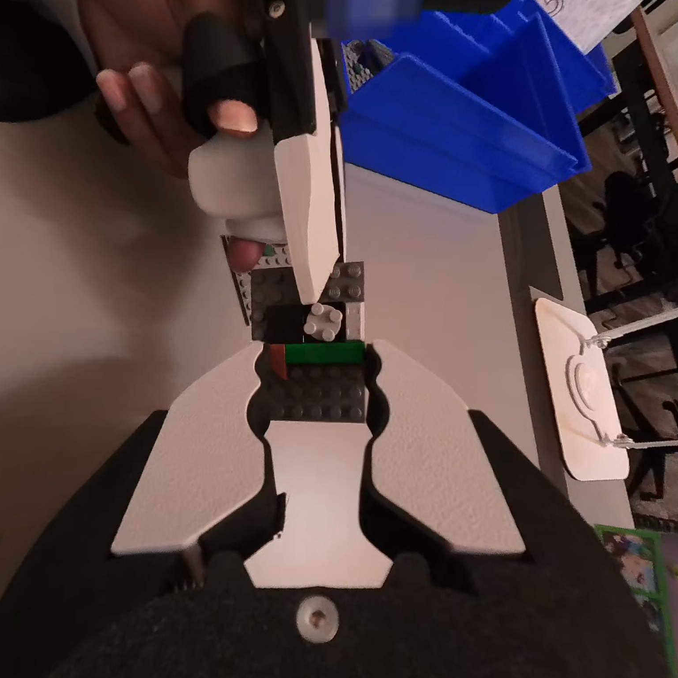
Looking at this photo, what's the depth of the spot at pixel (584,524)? 66 millimetres
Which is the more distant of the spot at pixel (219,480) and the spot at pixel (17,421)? the spot at pixel (17,421)
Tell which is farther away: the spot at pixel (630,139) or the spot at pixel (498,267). the spot at pixel (630,139)
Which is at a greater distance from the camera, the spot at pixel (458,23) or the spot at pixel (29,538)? the spot at pixel (458,23)
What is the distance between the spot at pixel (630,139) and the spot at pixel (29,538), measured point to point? 5902 millimetres
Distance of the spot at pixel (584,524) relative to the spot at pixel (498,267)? 427 millimetres
